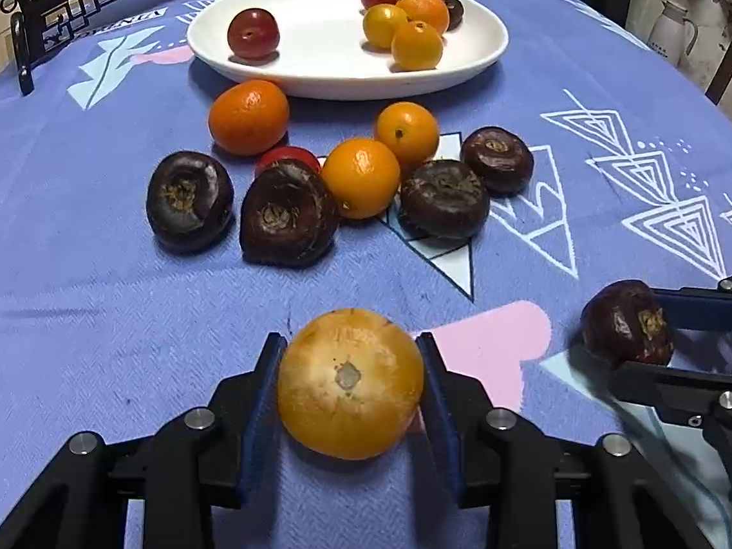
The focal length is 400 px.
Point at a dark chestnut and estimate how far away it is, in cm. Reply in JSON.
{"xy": [288, 214], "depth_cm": 15.6}
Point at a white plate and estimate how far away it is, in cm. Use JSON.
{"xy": [323, 60], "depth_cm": 27.2}
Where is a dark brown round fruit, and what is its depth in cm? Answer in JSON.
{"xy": [495, 153], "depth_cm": 18.9}
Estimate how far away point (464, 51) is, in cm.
28.6
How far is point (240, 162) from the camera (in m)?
0.209
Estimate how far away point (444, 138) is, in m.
0.222
